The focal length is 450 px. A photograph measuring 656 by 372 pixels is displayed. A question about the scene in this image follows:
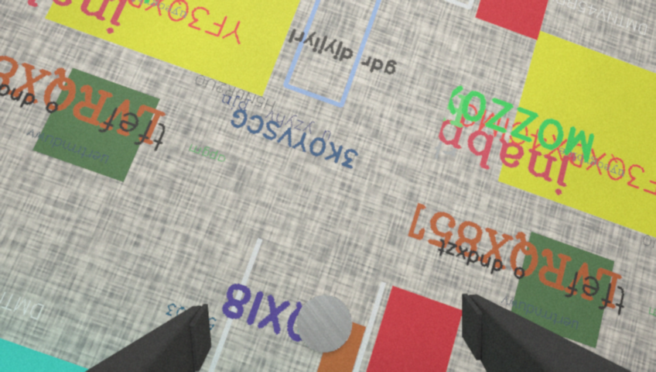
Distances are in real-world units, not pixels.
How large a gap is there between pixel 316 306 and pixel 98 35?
17.0 centimetres

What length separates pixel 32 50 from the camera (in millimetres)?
216

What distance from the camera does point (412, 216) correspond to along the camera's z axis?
218 mm

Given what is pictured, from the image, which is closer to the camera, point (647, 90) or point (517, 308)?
point (517, 308)

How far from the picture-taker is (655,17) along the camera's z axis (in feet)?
0.813

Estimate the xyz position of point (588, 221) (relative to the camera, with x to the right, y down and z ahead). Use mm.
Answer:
(132, 18, 225)

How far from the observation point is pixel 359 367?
204mm

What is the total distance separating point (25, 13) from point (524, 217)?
26.7 cm

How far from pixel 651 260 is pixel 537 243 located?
60 mm

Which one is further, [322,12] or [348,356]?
[322,12]

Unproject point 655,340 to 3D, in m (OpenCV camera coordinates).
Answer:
(0.160, 0.075, 0.218)

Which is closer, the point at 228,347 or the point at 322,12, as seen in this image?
the point at 228,347

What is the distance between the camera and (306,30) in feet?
0.753

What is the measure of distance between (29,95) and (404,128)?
0.182m

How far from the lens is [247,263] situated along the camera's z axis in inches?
8.19

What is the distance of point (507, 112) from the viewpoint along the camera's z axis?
0.758 ft

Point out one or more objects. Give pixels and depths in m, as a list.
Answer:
- coin (324, 323): 0.204 m

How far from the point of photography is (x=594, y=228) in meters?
0.225
